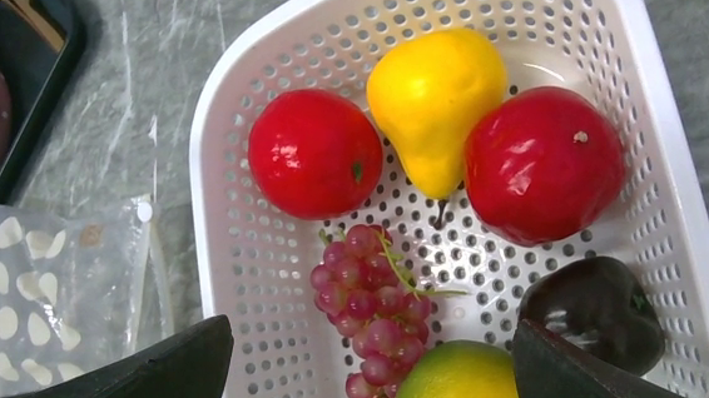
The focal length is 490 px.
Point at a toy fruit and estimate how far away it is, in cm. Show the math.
Position in the image: (544, 155)
Edge pixels: (476, 211), (609, 122)
Apparent span = √((609 - 476)² + (211 - 122)²) = 160 px
True span ≈ 7.1 cm
Depth = focal length × true span / apparent span = 490 × 7.1 / 160 = 21.7 cm
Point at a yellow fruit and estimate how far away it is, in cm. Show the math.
Position in the image: (441, 80)
Edge pixels: (399, 159), (466, 29)
Apparent span = √((466 - 399)² + (159 - 29)²) = 146 px
True span ≈ 7.6 cm
Depth = focal length × true span / apparent span = 490 × 7.6 / 146 = 25.5 cm
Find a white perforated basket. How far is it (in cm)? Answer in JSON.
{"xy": [569, 28], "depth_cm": 24.9}
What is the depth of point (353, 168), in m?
0.281
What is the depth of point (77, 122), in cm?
46.5
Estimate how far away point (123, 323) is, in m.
0.381
